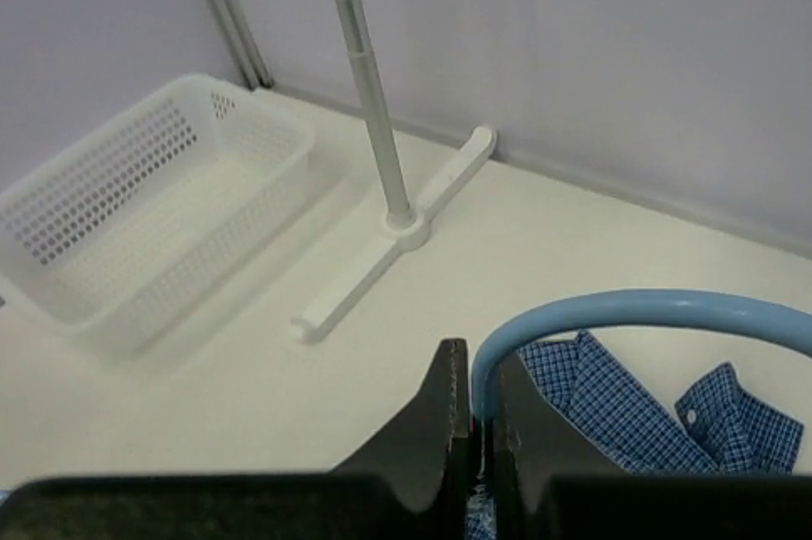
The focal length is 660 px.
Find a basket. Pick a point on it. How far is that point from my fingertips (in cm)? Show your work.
Where the fingertips would meet: pixel (482, 354), depth ≈ 14.9 cm
Basket: pixel (123, 228), depth ≈ 83.7 cm
Forward = object depth − fingertip depth = 83.7 − 14.9 = 68.8 cm
Right of the fingertips ≈ -46.8 cm
Down from the fingertips ≈ -7.1 cm
Distance = √(forward² + right² + down²) = √(68.8² + (-46.8)² + (-7.1)²) = 83.5 cm
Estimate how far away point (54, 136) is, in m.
0.80
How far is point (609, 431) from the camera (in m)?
0.57
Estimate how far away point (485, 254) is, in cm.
75.8
